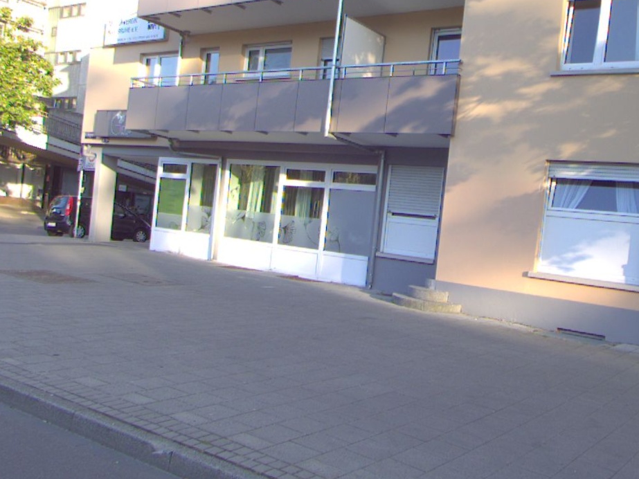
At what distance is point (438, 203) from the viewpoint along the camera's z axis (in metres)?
13.8

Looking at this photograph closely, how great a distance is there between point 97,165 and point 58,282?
11023 mm

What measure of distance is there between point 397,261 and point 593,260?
15.6 ft

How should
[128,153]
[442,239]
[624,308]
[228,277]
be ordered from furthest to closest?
[128,153] → [228,277] → [442,239] → [624,308]

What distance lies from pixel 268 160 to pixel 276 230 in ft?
5.56

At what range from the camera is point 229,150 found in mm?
17859

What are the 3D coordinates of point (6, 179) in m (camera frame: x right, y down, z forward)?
(-21.68, -4.03, 51.02)

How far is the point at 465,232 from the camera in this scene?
1172 centimetres

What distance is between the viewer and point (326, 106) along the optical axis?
45.0 feet

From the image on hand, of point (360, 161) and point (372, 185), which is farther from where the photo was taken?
point (372, 185)

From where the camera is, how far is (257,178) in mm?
18082

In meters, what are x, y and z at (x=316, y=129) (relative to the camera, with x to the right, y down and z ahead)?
(-0.04, -2.11, 13.84)

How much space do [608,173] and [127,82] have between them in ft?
49.0

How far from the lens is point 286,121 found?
14359 mm

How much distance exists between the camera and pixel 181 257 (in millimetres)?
18845

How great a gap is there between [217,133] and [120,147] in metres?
5.95

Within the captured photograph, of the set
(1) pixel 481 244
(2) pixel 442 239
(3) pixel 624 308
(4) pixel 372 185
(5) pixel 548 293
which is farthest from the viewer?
(4) pixel 372 185

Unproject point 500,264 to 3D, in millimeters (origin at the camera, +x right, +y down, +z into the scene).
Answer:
(3048, 405, 11240)

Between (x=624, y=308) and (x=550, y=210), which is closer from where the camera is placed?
(x=624, y=308)

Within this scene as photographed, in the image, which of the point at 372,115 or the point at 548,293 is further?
the point at 372,115

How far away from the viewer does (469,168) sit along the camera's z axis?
11.7 meters

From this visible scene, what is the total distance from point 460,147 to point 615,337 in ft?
13.4

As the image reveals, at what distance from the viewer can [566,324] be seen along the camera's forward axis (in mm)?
10405
